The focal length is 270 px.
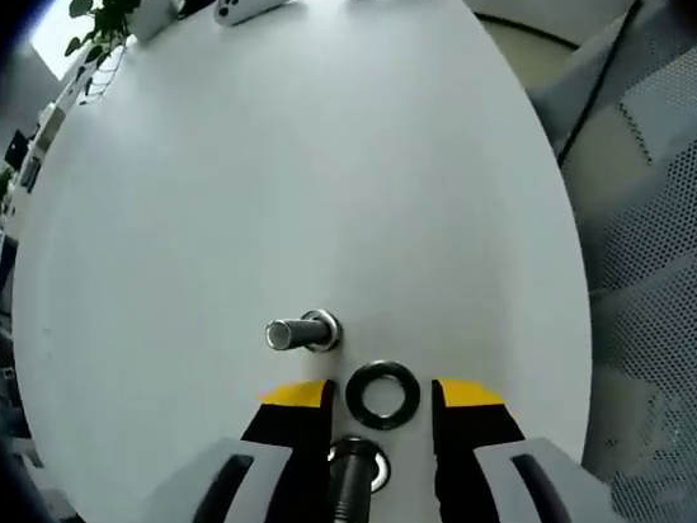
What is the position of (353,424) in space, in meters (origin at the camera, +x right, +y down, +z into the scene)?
(0.001, 0.084, 0.121)

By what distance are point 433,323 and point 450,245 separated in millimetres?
42

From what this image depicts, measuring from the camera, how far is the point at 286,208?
153mm

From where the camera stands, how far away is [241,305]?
144 millimetres

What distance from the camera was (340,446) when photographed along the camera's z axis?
0.112 m

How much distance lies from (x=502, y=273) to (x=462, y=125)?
0.337ft

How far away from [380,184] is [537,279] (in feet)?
0.350

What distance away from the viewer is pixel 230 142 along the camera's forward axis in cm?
17.4

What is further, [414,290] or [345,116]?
[345,116]

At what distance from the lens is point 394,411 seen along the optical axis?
0.121 metres

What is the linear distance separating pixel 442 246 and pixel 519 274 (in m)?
0.048

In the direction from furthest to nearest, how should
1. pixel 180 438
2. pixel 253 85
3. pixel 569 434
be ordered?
pixel 253 85
pixel 180 438
pixel 569 434

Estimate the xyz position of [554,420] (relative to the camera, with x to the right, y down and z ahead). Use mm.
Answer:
(119, 97, 104)

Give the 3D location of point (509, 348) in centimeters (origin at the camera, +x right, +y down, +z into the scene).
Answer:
(8.5, 4.7, 11.9)

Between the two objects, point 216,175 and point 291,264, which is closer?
point 291,264

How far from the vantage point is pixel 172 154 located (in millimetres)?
184

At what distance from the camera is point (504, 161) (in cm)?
14.3

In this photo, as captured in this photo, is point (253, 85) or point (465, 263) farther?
point (253, 85)

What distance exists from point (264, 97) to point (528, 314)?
9.53 inches

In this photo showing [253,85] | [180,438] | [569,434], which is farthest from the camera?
[253,85]

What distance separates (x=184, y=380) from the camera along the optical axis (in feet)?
0.452

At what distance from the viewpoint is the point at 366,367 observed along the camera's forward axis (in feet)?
0.401

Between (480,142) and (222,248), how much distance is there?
0.177 m
